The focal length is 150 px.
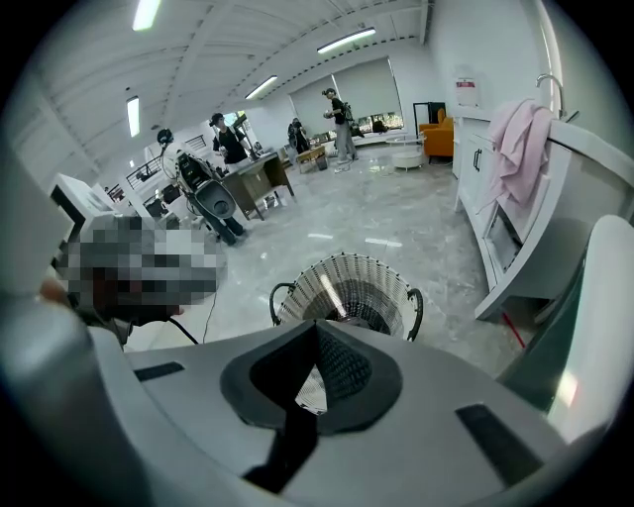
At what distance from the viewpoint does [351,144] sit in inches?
115.62

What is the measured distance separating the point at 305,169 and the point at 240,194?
2460 mm

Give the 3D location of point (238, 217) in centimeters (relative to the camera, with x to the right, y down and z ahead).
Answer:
(-151.0, -63.5, 269.4)

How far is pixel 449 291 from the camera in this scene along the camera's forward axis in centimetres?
61.7

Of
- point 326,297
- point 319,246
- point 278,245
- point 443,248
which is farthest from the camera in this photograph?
point 278,245

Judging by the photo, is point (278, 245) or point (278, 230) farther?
point (278, 230)

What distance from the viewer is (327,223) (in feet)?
4.85

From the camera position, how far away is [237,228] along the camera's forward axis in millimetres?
2005

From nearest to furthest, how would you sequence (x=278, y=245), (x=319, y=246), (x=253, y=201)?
(x=319, y=246), (x=278, y=245), (x=253, y=201)

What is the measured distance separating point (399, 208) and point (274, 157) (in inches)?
77.45

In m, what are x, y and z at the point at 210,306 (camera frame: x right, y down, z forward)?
(-0.949, 0.510, 1.142)

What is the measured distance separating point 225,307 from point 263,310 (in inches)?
16.45

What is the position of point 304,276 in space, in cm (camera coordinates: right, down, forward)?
(-3.9, 9.2, 51.0)

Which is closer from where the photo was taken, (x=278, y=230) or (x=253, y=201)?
(x=278, y=230)

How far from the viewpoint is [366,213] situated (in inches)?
54.54

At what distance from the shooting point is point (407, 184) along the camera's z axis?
156.9 centimetres

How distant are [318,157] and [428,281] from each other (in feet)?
12.20

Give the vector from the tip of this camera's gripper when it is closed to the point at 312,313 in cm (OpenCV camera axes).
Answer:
(-0.7, 20.2, 46.9)

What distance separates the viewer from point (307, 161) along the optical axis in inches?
145.24

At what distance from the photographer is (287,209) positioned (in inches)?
83.55

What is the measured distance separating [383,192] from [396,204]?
33.8 centimetres

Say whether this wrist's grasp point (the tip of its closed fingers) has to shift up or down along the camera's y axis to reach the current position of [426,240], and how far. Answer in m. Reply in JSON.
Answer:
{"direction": "up", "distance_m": 0.122}

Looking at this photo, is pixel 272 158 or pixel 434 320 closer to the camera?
pixel 434 320

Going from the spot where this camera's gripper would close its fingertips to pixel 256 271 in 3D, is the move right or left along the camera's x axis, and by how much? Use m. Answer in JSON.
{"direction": "left", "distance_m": 0.534}

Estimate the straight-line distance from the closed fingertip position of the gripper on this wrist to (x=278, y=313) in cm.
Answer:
34.9

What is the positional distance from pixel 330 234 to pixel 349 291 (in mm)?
762

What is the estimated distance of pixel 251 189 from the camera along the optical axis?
2.08 meters
